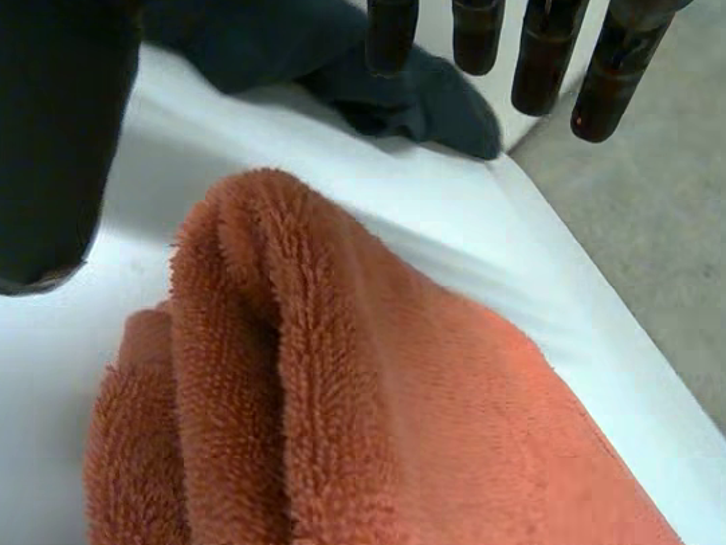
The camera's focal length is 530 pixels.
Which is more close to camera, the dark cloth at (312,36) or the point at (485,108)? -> The dark cloth at (312,36)
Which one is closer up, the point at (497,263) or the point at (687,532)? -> The point at (687,532)
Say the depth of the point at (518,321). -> 39.7 cm
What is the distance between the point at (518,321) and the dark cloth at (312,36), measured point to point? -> 25.1 cm
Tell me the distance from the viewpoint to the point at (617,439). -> 36.8 cm
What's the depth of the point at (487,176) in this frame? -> 65.6 cm
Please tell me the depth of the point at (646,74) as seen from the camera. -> 72.4 cm
